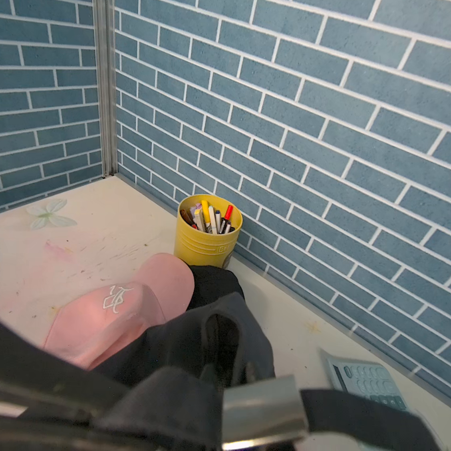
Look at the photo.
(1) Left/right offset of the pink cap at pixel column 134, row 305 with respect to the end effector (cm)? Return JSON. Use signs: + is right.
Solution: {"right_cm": -12.2}
